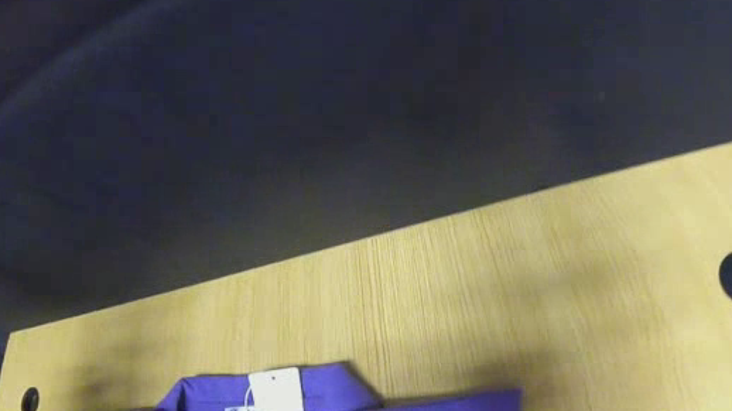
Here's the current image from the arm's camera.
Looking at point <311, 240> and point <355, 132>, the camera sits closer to point <355, 132>.
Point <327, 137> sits 26.5 cm from the camera.
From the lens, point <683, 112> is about 27.4 cm away.
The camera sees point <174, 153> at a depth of 25.3 cm.
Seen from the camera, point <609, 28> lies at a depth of 19.8 cm.
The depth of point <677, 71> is 22.9 cm.
